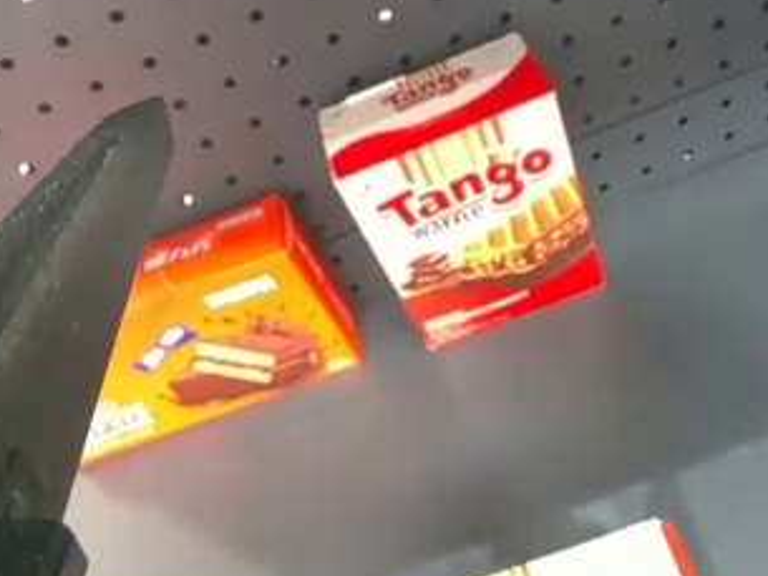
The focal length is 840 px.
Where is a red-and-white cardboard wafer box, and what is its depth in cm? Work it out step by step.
Position in the image: (444, 142)
Edges: (363, 233), (569, 154)
Apparent size = sqrt((569 - 363)^2 + (233 - 154)^2) = 221 px
Real size ≈ 8.8 cm
Depth = focal length * real size / apparent size = 840 * 8.8 / 221 = 33.4 cm
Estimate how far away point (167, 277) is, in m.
0.34
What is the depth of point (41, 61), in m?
0.30
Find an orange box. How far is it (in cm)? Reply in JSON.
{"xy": [237, 333], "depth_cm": 36.0}
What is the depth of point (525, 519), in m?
0.34
